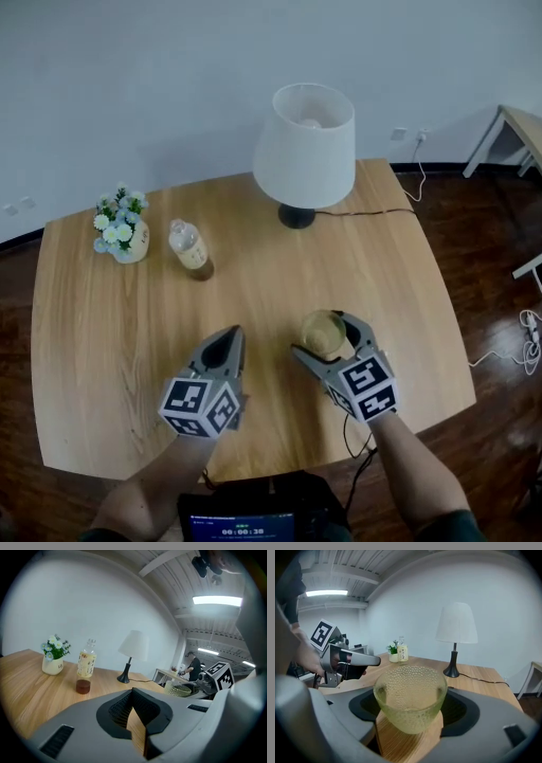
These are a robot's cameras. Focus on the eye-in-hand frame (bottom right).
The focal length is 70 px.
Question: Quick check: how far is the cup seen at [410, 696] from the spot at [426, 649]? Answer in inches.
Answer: 44.3

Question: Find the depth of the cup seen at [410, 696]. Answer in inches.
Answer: 4.8

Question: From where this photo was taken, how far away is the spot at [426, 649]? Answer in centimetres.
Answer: 118.3

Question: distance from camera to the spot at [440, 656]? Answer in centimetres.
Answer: 106.6

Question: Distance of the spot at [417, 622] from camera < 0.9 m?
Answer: no

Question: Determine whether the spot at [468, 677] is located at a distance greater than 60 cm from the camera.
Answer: no

